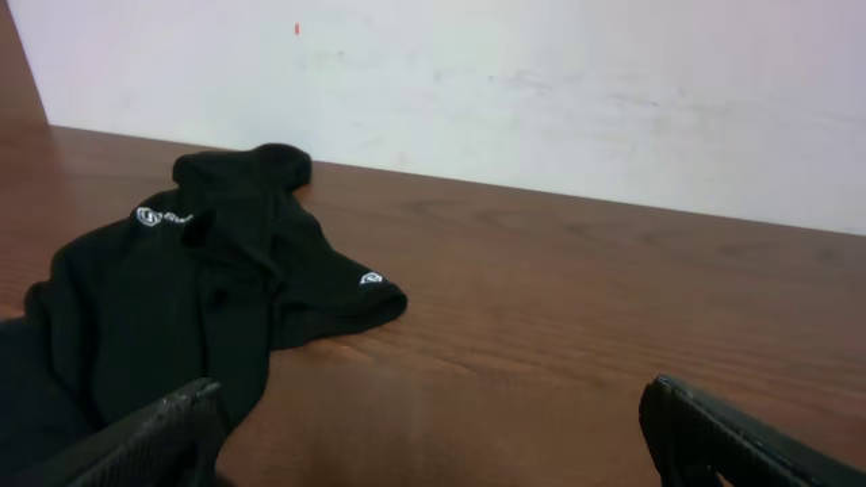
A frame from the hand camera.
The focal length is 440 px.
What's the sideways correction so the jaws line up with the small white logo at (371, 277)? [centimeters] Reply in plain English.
The left-right offset of the small white logo at (371, 277) with respect to the end effector is 5.5 centimeters left.
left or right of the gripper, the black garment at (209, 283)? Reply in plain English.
The black garment at (209, 283) is positioned to the gripper's left.
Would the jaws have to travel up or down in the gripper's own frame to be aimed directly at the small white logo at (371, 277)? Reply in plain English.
For pointing at the small white logo at (371, 277), the required vertical shift in the gripper frame is down.
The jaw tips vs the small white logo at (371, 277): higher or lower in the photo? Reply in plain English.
In the photo, the jaw tips appear lower than the small white logo at (371, 277).
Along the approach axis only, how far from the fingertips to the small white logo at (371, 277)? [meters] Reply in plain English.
Ignoring sideways offset, the small white logo at (371, 277) is ahead of the fingertips along the gripper's axis by 0.253 meters.
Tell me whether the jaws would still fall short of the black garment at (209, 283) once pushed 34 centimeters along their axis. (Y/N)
N.
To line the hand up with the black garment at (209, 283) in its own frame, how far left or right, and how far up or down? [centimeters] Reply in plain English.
To line the gripper up with the black garment at (209, 283) in its own frame, it should move 16.4 centimeters left and 9.2 centimeters down.
